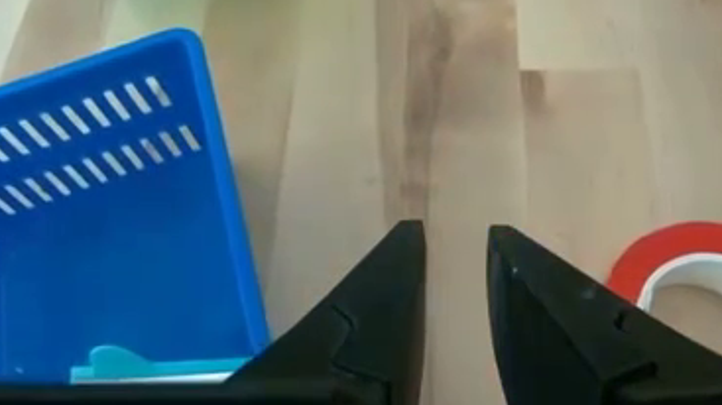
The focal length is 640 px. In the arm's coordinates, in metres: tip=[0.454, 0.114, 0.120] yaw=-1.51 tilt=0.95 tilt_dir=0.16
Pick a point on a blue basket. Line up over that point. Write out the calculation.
Blue basket: at (34, 242)
Going straight down, the gripper lands at: (479, 390)
Offset right in the picture ≈ -0.155 m
Offset up in the picture ≈ 0.053 m
Picture right, in the arm's axes = (cos(yaw), sin(yaw)) = (cos(-1.51), sin(-1.51)) = (0.061, -0.998)
Picture up, in the arm's axes = (-sin(yaw), cos(yaw)) = (0.998, 0.061)
Move = offset right × picture right + offset up × picture up = -0.155 × (0.061, -0.998) + 0.053 × (0.998, 0.061) = (0.043, 0.158) m
Goal = tip + move = (0.454, 0.114) + (0.043, 0.158) = (0.497, 0.272) m
Length of the move = √(0.043² + 0.158²) = 0.164 m
Already lined up (within 0.02 m)? 0.164 ≥ 0.02, so no
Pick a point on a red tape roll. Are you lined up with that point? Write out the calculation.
Red tape roll: at (709, 254)
Going straight down, the gripper lands at: (479, 390)
Offset right in the picture ≈ 0.069 m
Offset up in the picture ≈ 0.029 m
Picture right, in the arm's axes = (cos(yaw), sin(yaw)) = (cos(-1.51), sin(-1.51)) = (0.061, -0.998)
Picture up, in the arm's axes = (-sin(yaw), cos(yaw)) = (0.998, 0.061)
Move = offset right × picture right + offset up × picture up = 0.069 × (0.061, -0.998) + 0.029 × (0.998, 0.061) = (0.033, -0.067) m
Goal = tip + move = (0.454, 0.114) + (0.033, -0.067) = (0.487, 0.047) m
Length of the move = √(0.033² + (-0.067)²) = 0.075 m
Lined up (within 0.02 m)? 0.075 ≥ 0.02, so no
